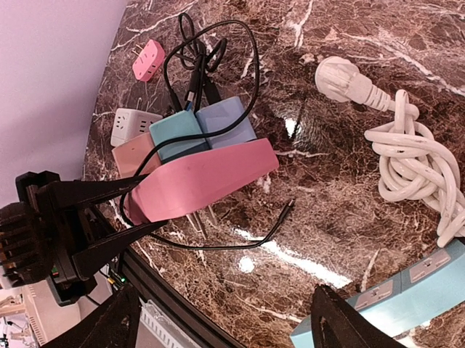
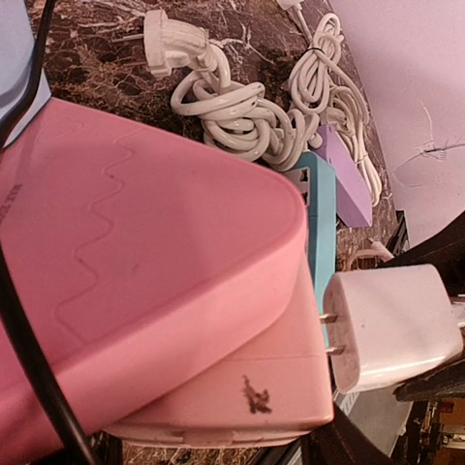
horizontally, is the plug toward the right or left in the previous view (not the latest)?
left
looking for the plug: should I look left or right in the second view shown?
right
